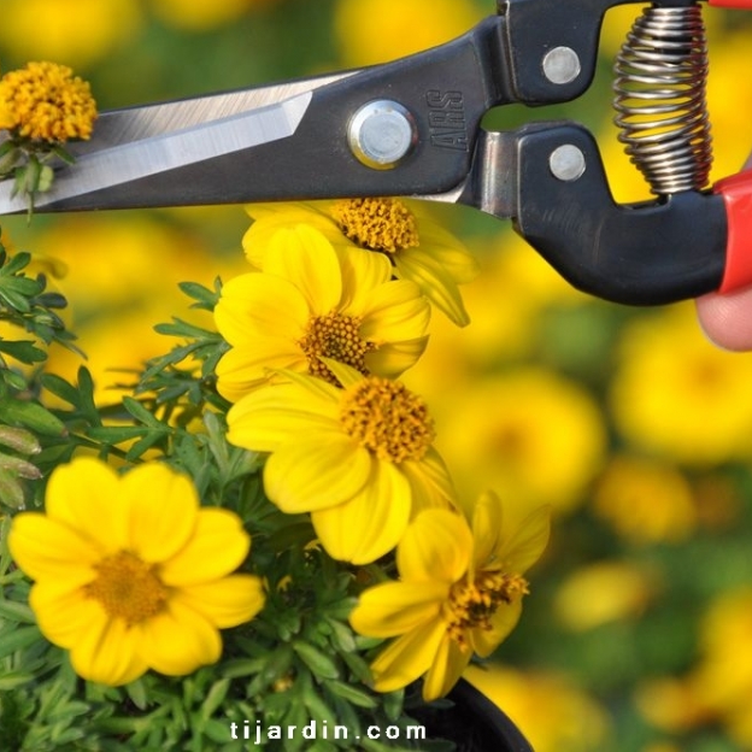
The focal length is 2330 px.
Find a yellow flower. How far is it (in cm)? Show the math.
Pixel: (134, 571)
Opposite edges: (21, 513), (235, 624)
Span in pixels = sqrt((235 - 21)**2 + (624 - 513)**2) = 241 px
True span ~ 2.9 cm
Depth = focal length * true span / span in pixels = 2330 * 2.9 / 241 = 28.0 cm
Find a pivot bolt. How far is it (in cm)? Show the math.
Pixel: (381, 133)
Opposite edges: (360, 160), (401, 105)
Span in pixels = sqrt((401 - 360)**2 + (160 - 105)**2) = 69 px
True span ~ 1.0 cm
Depth = focal length * true span / span in pixels = 2330 * 1.0 / 69 = 33.8 cm
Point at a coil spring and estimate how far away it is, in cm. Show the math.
Pixel: (665, 99)
Opposite edges: (661, 7), (670, 193)
Span in pixels = sqrt((670 - 661)**2 + (193 - 7)**2) = 186 px
True span ~ 2.8 cm
Depth = focal length * true span / span in pixels = 2330 * 2.8 / 186 = 35.1 cm
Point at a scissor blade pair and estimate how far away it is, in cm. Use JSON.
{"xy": [140, 121], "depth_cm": 34.0}
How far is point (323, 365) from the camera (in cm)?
31.3
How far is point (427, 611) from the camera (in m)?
0.294
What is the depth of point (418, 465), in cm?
30.1
